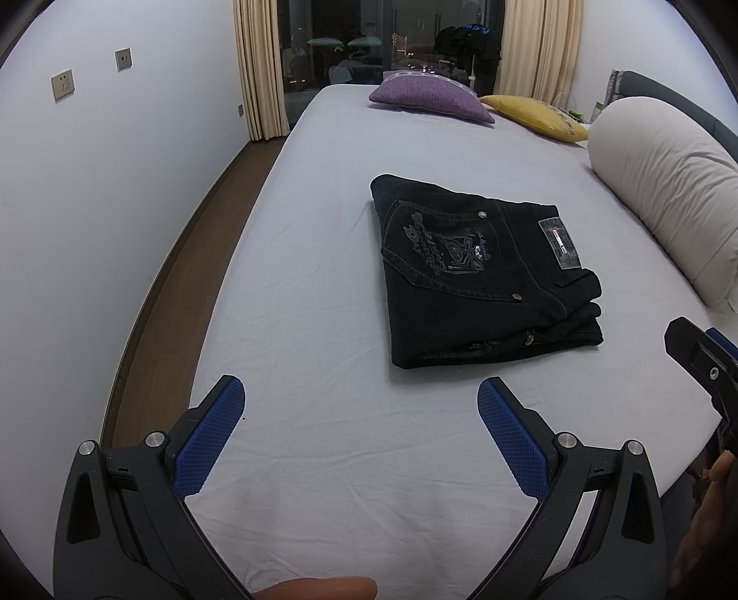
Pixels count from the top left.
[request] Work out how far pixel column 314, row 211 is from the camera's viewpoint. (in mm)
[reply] 359 millimetres
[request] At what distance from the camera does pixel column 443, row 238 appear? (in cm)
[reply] 29.3 centimetres
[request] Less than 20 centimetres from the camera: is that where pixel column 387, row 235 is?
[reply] No
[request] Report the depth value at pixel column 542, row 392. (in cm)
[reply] 20.3 centimetres
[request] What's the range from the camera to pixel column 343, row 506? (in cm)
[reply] 15.2 centimetres
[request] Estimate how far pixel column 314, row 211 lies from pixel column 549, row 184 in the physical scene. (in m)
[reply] 0.505 metres
